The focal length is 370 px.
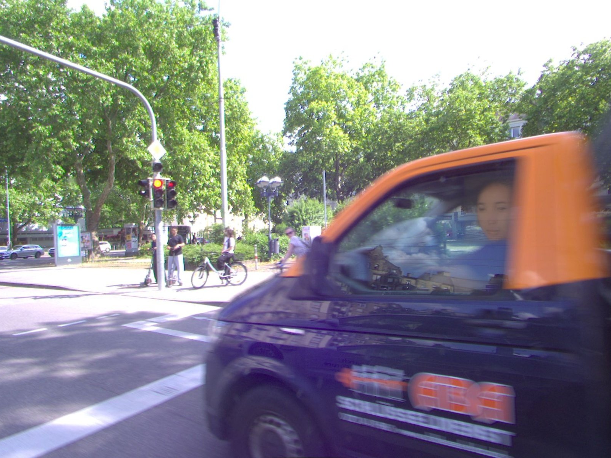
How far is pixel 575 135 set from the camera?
153cm

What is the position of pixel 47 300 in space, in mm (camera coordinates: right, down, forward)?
(-6802, 1828, 9813)

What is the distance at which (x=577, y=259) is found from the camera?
1408mm

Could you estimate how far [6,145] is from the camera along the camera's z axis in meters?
26.1

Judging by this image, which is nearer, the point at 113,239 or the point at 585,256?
the point at 585,256

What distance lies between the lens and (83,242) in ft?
81.2

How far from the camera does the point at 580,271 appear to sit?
4.49 ft

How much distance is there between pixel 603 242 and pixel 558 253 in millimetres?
145

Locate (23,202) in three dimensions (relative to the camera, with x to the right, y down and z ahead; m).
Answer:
(-36.91, -3.35, 48.76)

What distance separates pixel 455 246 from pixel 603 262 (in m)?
0.55

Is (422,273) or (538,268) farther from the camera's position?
(422,273)

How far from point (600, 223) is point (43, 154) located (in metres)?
24.0

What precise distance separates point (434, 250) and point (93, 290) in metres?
12.3

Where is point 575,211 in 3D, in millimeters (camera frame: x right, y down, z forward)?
(1043, -63, 1460)

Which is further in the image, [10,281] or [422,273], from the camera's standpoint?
[10,281]

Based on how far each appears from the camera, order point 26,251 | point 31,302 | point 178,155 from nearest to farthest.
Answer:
point 31,302 → point 178,155 → point 26,251

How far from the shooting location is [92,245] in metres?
24.2

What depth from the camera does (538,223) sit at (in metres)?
1.52

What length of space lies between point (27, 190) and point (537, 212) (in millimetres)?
70825

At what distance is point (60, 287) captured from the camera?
12.6 m

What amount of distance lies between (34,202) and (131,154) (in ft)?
153

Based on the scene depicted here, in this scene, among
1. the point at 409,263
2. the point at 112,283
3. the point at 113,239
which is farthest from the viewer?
the point at 113,239

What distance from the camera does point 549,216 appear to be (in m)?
1.51
